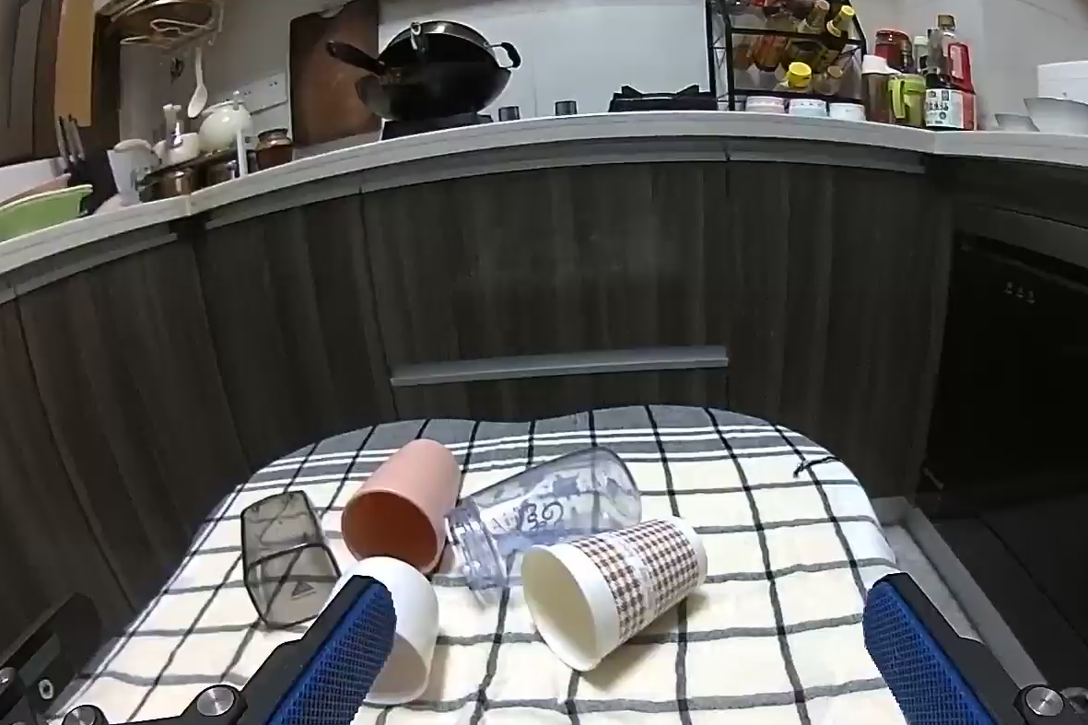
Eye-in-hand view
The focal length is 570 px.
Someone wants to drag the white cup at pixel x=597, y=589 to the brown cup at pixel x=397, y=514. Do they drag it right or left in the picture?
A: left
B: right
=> A: left
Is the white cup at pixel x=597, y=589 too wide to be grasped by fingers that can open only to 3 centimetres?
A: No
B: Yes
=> B: Yes
